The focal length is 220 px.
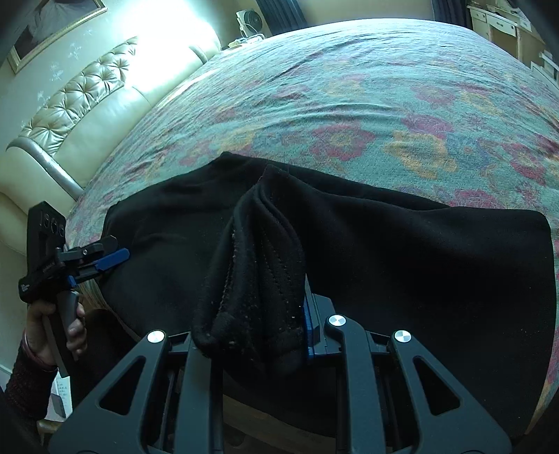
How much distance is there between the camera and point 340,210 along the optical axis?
137 mm

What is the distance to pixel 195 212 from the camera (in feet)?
0.786

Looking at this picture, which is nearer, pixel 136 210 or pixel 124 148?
pixel 136 210

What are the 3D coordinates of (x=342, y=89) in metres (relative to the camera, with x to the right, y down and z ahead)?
(0.099, -0.223, 0.288)

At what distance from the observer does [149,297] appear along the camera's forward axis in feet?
0.607

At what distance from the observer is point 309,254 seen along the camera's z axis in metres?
0.129

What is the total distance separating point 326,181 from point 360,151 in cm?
6.3

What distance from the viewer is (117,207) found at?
0.309 m

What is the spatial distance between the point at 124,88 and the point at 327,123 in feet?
4.225

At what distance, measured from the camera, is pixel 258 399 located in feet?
0.357

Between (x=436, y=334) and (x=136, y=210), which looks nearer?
(x=436, y=334)

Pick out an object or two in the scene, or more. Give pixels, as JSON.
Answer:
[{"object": "black knit pants", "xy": [259, 265]}]

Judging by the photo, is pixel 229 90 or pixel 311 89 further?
pixel 229 90

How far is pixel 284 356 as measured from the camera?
0.072m

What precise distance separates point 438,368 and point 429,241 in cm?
8.0

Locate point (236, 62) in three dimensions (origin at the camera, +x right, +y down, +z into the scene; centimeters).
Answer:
(-21.5, -78.5, 78.9)

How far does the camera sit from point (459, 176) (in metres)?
0.147

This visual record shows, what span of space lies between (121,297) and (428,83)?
1.795ft
